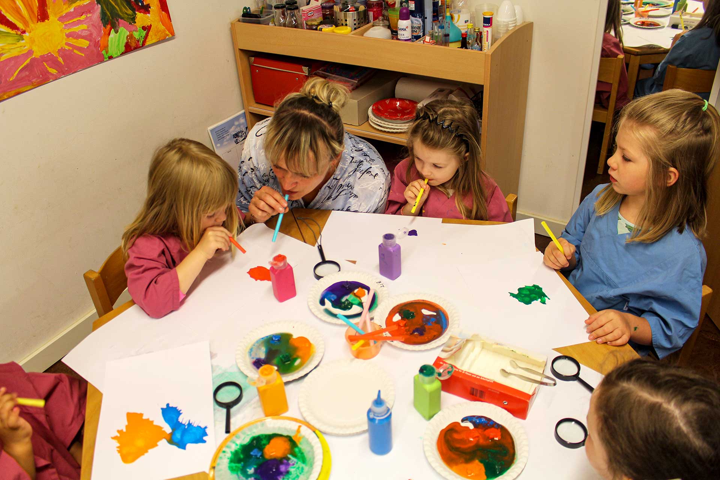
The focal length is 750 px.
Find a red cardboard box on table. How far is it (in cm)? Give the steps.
Location: (482, 381)
Opposite edges: (435, 358), (536, 391)
Span in the image = √((536 − 435)² + (391 − 358)²) = 106 px
Real span ≈ 19.2 cm
Depth = focal length × real span ÷ span in the image = 750 × 19.2 ÷ 106 = 135.8 cm
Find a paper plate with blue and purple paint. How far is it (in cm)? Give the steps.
Location: (281, 349)
Opposite edges: (235, 353), (324, 345)
Span in the image = √((324 − 235)² + (353 − 345)²) = 89 px
Real span ≈ 17.5 cm
Depth = focal length × real span ÷ span in the image = 750 × 17.5 ÷ 89 = 147.5 cm
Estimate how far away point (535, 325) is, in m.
1.51
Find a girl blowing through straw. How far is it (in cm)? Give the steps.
Location: (179, 224)
Opposite edges: (147, 312), (206, 147)
Span in the image = √((206 − 147)² + (312 − 147)²) = 175 px
Real span ≈ 39.2 cm
Depth = focal length × real span ÷ span in the image = 750 × 39.2 ÷ 175 = 168.0 cm
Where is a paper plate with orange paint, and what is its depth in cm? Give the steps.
Location: (418, 320)
Opposite edges: (375, 317), (459, 323)
Span in the image = √((459 − 375)² + (323 − 317)²) = 84 px
Real span ≈ 17.2 cm
Depth = focal length × real span ÷ span in the image = 750 × 17.2 ÷ 84 = 153.6 cm
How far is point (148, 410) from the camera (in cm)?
137.4
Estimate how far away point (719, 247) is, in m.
2.20
